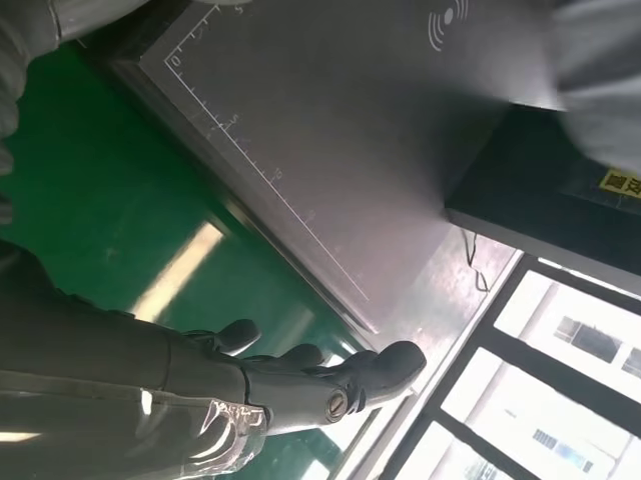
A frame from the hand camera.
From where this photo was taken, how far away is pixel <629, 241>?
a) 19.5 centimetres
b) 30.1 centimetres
b
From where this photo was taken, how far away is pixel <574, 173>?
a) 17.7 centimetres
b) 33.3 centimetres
b
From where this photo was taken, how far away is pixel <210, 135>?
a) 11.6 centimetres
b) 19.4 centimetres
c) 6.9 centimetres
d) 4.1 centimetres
b
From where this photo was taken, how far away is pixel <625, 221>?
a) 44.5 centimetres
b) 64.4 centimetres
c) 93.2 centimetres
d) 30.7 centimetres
d
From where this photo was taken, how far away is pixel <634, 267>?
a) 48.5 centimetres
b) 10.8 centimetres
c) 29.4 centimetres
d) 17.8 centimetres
c
